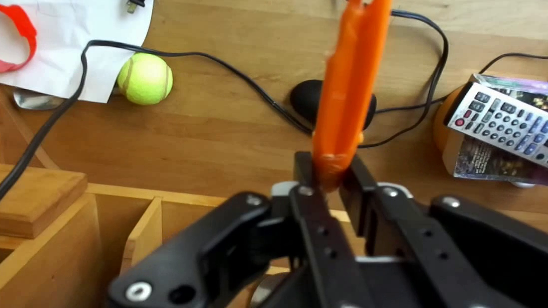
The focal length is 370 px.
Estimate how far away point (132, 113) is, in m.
0.50
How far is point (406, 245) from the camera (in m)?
0.09
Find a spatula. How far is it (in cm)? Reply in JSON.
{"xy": [353, 67], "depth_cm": 12.4}
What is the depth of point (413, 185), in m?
0.51
